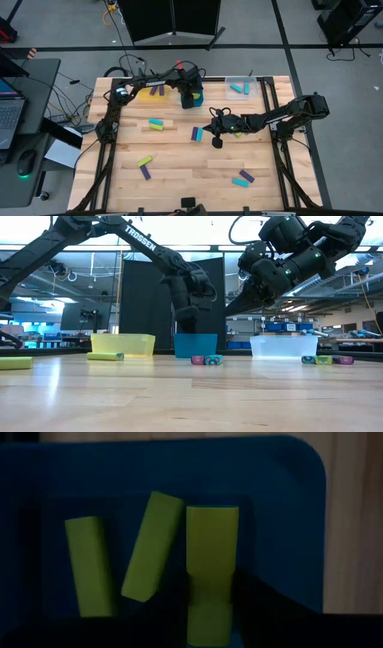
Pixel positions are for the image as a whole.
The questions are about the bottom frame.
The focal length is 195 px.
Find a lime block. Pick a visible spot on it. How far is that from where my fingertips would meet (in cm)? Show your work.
Where the fingertips would meet: at (210, 576), depth ≈ 11.0 cm
Lime block: at (212, 540), depth ≈ 9.2 cm
Forward = object depth − fingertip depth = 9.2 − 11.0 = -1.8 cm
Right of the fingertips ≈ -0.1 cm
Down from the fingertips ≈ -2.0 cm
Straight-line distance = √(forward² + right² + down²) = √((-1.8)² + (-0.1)² + (-2.0)²) = 2.7 cm
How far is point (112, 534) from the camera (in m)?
0.140
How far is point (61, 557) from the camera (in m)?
0.143
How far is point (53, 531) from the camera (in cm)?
14.2
